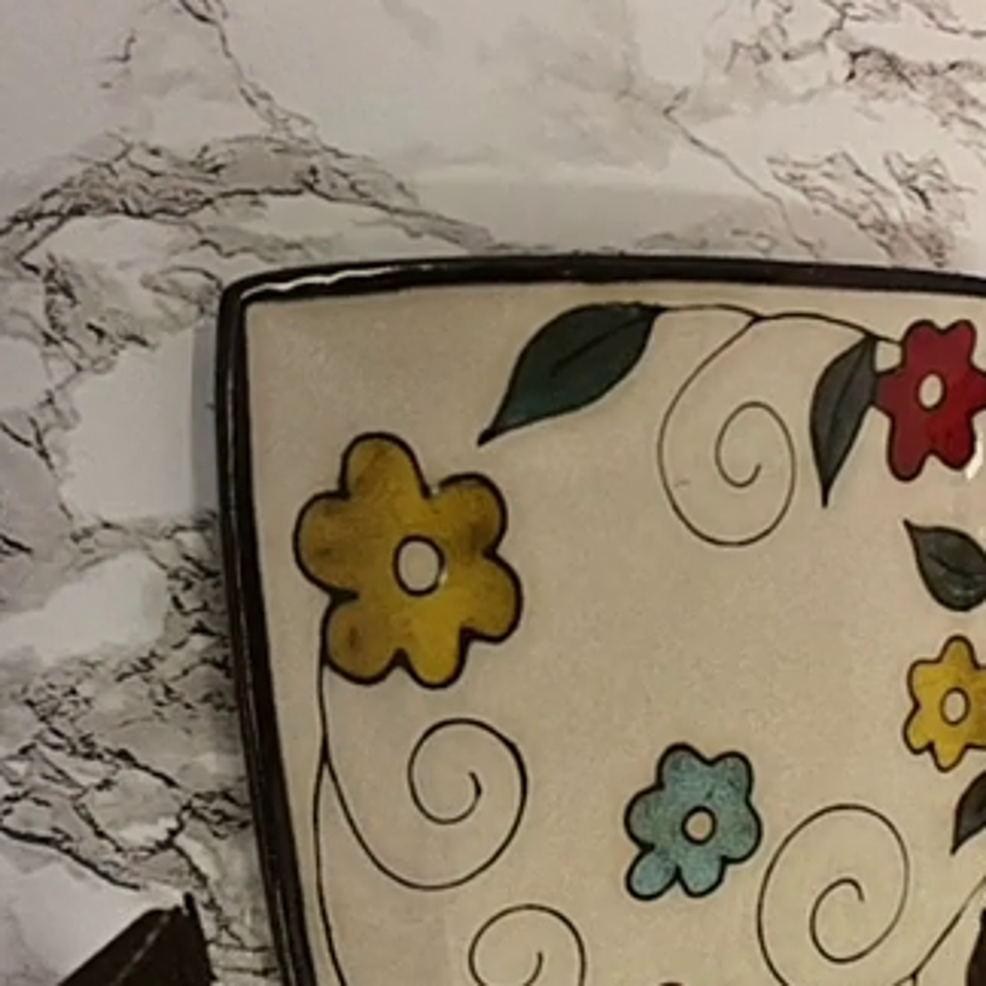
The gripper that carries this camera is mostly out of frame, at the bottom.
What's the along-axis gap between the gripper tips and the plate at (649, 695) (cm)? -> Looks like 11.1 cm.
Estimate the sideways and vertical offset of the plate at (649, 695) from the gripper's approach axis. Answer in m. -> Go 0.014 m to the right and 0.053 m down.
